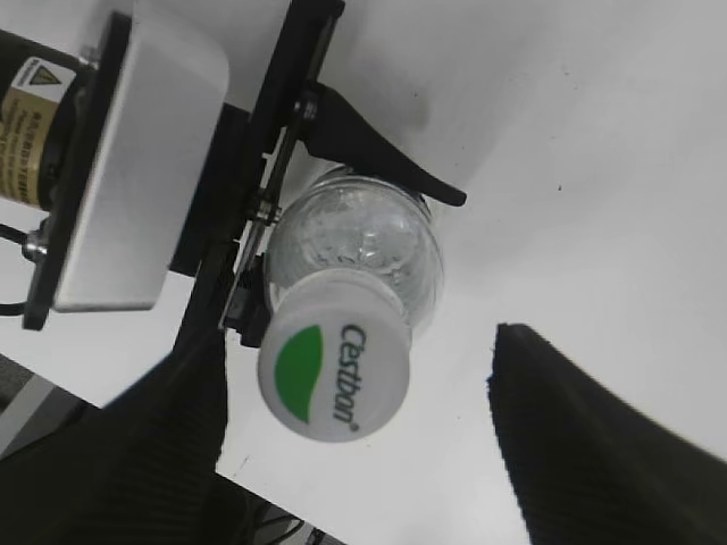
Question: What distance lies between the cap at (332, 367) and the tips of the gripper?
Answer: 1.2 cm

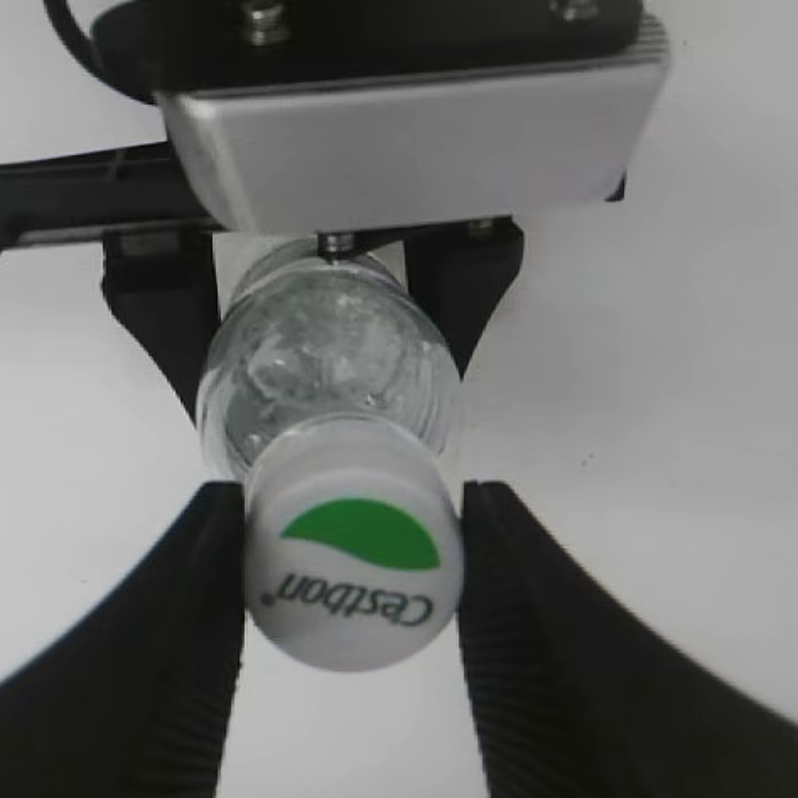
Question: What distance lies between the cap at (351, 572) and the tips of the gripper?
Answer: 1.1 cm

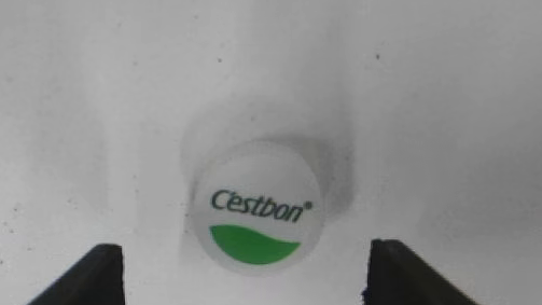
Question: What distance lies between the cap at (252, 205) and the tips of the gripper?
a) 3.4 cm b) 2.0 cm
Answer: b

